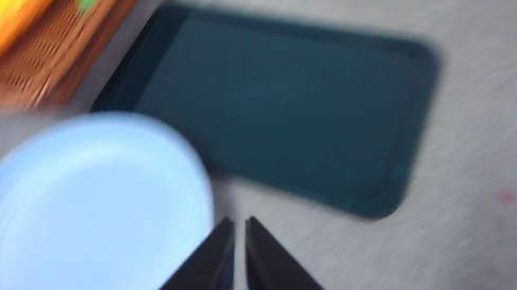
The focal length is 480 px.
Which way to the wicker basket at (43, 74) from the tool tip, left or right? left
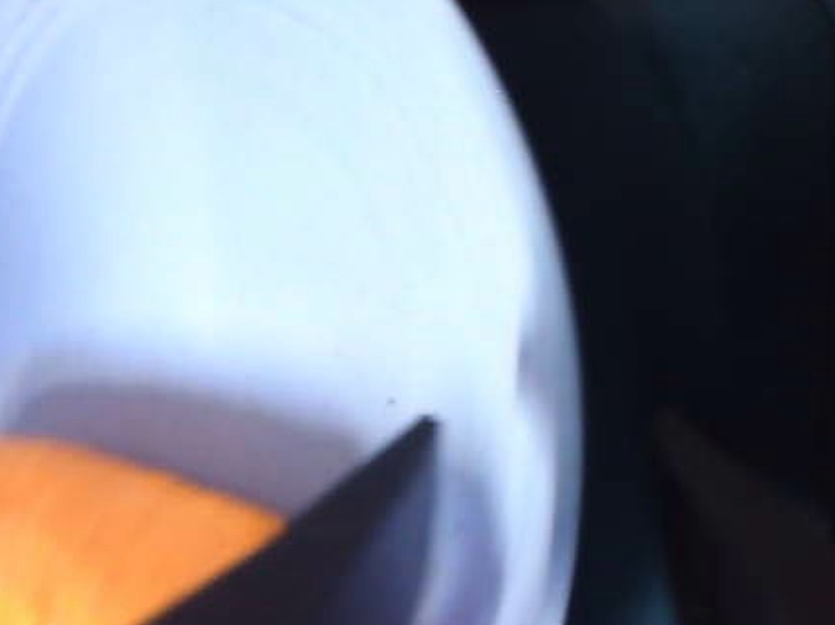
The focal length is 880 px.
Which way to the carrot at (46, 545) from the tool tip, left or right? left
